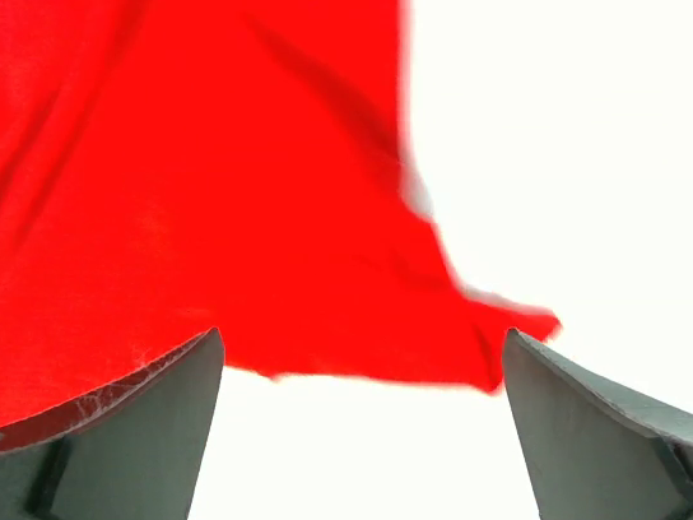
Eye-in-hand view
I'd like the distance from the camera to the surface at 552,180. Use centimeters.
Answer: About 22.9 cm
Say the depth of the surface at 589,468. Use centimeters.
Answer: About 8.9 cm
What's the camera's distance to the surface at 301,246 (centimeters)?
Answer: About 25.2 cm
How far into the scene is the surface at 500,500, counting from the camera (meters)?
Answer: About 0.268 m
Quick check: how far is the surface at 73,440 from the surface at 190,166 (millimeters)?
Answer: About 191 mm
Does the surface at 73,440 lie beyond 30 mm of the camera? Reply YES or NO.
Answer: YES
